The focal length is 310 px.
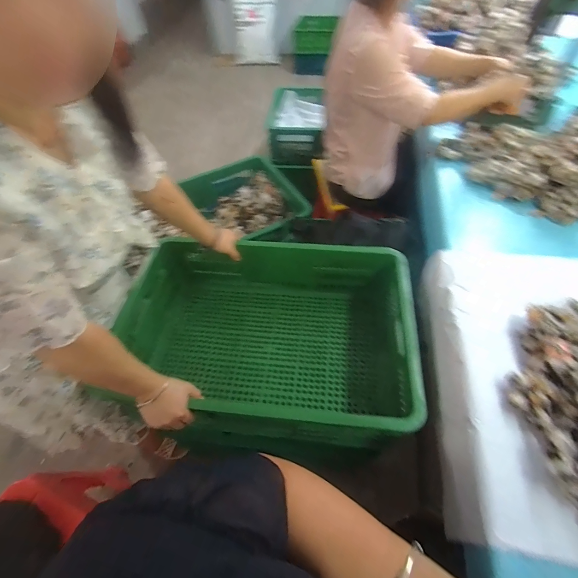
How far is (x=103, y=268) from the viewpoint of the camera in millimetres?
472

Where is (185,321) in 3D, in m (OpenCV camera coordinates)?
(-0.286, 0.089, 0.862)

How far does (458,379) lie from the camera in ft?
1.722

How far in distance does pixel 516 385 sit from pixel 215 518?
469 mm

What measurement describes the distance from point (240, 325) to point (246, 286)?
0.446 ft

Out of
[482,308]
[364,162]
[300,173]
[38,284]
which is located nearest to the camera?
[38,284]

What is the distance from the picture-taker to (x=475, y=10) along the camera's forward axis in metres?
1.132

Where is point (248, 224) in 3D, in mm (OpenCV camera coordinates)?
(-144, -231, 1116)

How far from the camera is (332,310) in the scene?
87.3 cm

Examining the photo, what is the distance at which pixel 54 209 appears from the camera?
1.271 ft

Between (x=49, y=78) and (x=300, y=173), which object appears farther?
(x=300, y=173)

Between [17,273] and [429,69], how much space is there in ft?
4.183

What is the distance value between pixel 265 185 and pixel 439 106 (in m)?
0.620

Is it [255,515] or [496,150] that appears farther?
[496,150]

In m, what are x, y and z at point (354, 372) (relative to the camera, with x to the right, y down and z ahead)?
(0.158, 0.201, 0.756)

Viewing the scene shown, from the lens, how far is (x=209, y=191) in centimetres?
123.7

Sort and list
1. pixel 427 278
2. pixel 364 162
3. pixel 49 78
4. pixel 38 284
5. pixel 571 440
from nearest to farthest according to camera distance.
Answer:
pixel 49 78, pixel 38 284, pixel 571 440, pixel 427 278, pixel 364 162

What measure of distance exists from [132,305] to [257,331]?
31.1 centimetres

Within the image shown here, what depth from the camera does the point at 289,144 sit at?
158.0 centimetres

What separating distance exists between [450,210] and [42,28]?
0.870 m

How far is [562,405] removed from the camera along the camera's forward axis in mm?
440

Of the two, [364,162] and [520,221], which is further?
[364,162]

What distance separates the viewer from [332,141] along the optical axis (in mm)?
1045
